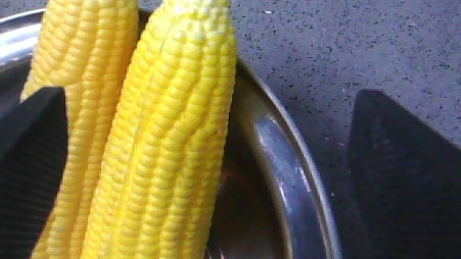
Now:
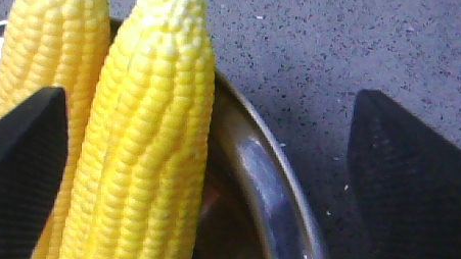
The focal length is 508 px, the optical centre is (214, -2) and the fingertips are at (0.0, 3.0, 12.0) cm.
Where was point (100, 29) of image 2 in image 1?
[131, 17]
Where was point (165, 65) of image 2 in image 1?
[193, 49]
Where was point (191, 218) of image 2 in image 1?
[212, 189]
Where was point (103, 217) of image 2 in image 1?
[133, 186]
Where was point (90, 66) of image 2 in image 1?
[121, 50]
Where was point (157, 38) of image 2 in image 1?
[187, 24]
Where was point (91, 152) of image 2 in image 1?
[123, 127]
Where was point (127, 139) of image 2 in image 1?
[157, 114]
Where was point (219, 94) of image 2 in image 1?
[238, 77]
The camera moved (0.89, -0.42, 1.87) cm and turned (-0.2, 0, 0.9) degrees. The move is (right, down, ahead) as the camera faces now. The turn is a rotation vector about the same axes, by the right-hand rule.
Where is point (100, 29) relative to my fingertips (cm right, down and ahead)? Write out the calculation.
Match in image 1: (131, 17)
Lens distortion: small
With the camera's turn undone = (131, 17) rotated by (0.2, 0, -0.9) degrees = (131, 17)
Parallax in x = 131 - 100 = 31 px
Pixels from centre = 131 - 214 = -83 px
Depth = (focal length * move right - pixels from centre * move ahead) / parallax = (508 * 0.89 - (-83) * 1.87) / 31 = (452.12 - (-155.21)) / 31 = 607.33 / 31 = 19.6 cm
Right of the camera = (x - centre x) * depth / focal length = (100 - 214) * 19.6 / 508 = -4.4 cm
Down from the camera = (y - centre y) * depth / focal length = (29 - (-2)) * 19.6 / 508 = 1.2 cm
Offset = (right, down, depth) - fingertips = (-4.4, 1.2, 19.6) - (0.0, 3.0, 12.0) = (-4.4, -1.8, 7.6) cm
Would the fingertips close on that exact spot? no
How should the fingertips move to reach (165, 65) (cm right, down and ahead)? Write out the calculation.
Match in image 1: (193, 49)
Lens distortion: small
With the camera's turn undone = (193, 49) rotated by (0.2, 0, -0.9) degrees = (194, 48)
Parallax in x = 194 - 165 = 29 px
Pixels from centre = 194 - 214 = -20 px
Depth = (focal length * move right - pixels from centre * move ahead) / parallax = (508 * 0.89 - (-20) * 1.87) / 29 = (452.12 - (-37.4)) / 29 = 489.52 / 29 = 16.9 cm
Right of the camera = (x - centre x) * depth / focal length = (165 - 214) * 16.9 / 508 = -1.6 cm
Down from the camera = (y - centre y) * depth / focal length = (65 - (-2)) * 16.9 / 508 = 2.2 cm
Offset = (right, down, depth) - fingertips = (-1.6, 2.2, 16.9) - (0.0, 3.0, 12.0) = (-1.6, -0.8, 4.9) cm
Would the fingertips close on that exact spot? no
